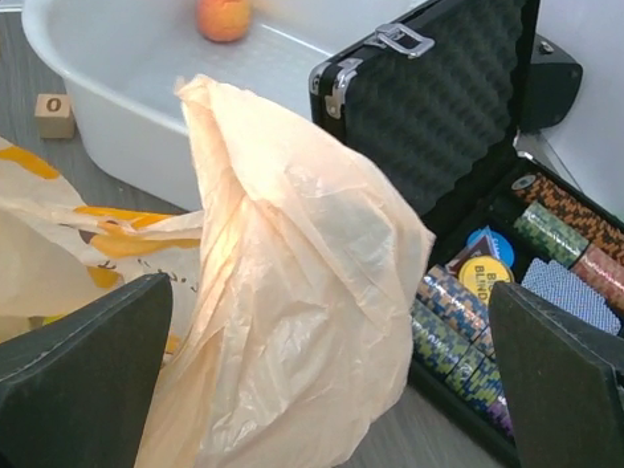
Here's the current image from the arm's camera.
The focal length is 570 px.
**Question:** Who is nearer to the camera, the surface at <285, 78> or the surface at <171, 180>?
**Answer:** The surface at <171, 180>.

**Question:** Who is nearer to the camera, the surface at <400, 409> or the surface at <535, 163>?
**Answer:** The surface at <400, 409>.

**Question:** Who is nearer to the camera, the surface at <65, 40> or the surface at <505, 159>?
**Answer:** The surface at <65, 40>.

**Question:** I'm checking: the surface at <606, 163> further than 1000 mm from the camera?
**Answer:** No.

**Question:** Determine the distance from the surface at <285, 78> to the surface at <606, 163>. Roughly is fine.
**Answer:** Approx. 382 mm.

**Question:** how far is it the surface at <65, 40> to the surface at <400, 409>
Roughly is fine.
**Answer:** Approx. 408 mm.

